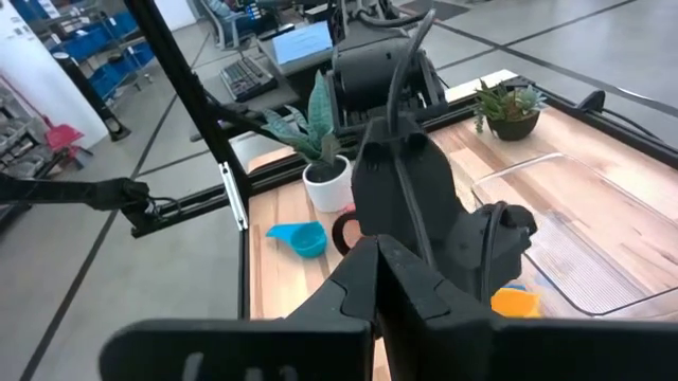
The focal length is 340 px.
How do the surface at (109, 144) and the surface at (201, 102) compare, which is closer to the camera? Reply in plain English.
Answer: Weighing the surface at (109, 144) against the surface at (201, 102) for camera distance, the nearer is the surface at (201, 102).
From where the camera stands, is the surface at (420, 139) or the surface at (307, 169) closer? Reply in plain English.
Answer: Weighing the surface at (420, 139) against the surface at (307, 169) for camera distance, the nearer is the surface at (420, 139).
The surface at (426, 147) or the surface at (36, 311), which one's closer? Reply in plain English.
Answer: Between the surface at (36, 311) and the surface at (426, 147), the one more in the foreground is the surface at (426, 147).
